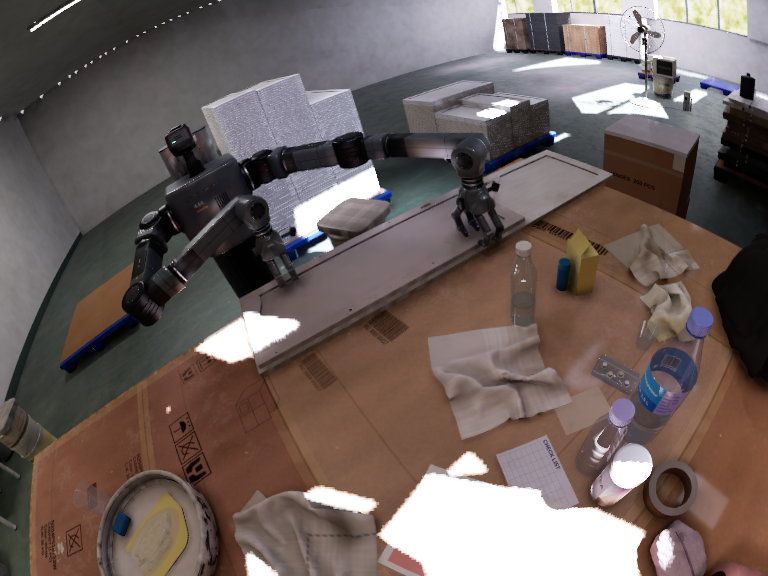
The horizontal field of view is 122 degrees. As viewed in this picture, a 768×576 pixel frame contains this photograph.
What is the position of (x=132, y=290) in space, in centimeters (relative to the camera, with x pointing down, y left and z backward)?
(0.7, 72.4, -86.0)

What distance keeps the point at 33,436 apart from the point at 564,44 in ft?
41.373

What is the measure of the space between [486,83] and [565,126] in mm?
1101

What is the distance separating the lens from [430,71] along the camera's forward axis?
27.270 ft

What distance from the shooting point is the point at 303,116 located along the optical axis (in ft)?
7.353

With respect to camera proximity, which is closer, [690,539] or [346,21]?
[690,539]

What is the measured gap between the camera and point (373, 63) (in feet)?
27.152

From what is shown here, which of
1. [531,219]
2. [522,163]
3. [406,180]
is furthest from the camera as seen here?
[406,180]

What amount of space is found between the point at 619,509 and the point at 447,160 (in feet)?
11.058

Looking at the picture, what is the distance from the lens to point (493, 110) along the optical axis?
2.851 metres

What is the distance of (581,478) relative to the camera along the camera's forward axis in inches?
19.94

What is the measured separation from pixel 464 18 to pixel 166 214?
1169.1 centimetres

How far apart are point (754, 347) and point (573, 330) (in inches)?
17.68

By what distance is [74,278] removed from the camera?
4.256 m

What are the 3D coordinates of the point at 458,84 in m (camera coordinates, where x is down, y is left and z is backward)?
(-2.286, -0.837, -3.534)

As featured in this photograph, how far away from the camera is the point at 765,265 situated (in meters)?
0.442

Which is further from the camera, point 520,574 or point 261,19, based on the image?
point 261,19

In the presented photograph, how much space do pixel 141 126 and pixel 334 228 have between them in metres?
7.458

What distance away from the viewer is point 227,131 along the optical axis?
201.3 cm

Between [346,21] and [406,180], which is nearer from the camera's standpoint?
[406,180]

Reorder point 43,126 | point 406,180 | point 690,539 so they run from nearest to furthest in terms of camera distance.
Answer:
point 690,539 < point 406,180 < point 43,126

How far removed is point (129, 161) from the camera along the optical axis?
20.594 feet

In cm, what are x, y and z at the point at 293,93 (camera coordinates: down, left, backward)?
(-130.7, 60.8, -212.1)
